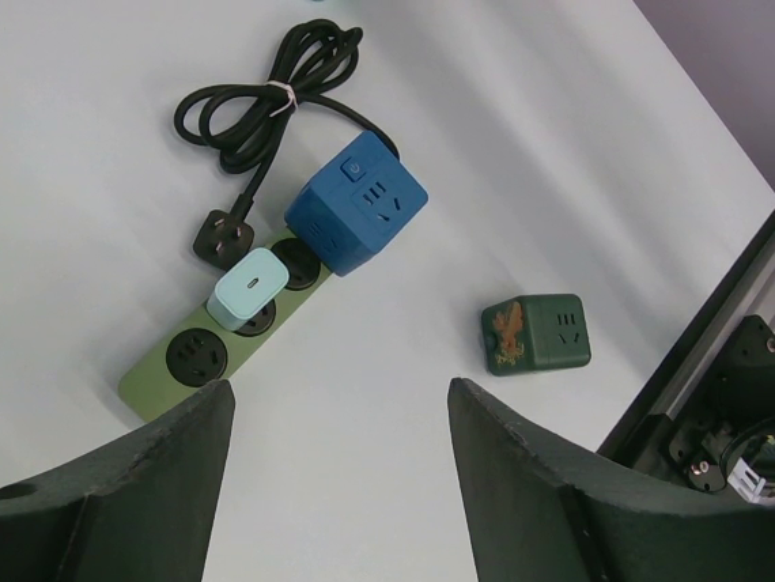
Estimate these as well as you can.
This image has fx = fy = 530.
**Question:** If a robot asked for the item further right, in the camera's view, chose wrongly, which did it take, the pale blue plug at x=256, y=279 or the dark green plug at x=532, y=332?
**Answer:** the pale blue plug

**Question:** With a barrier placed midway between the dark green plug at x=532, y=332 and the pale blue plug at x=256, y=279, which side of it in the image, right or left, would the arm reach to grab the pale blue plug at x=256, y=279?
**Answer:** left

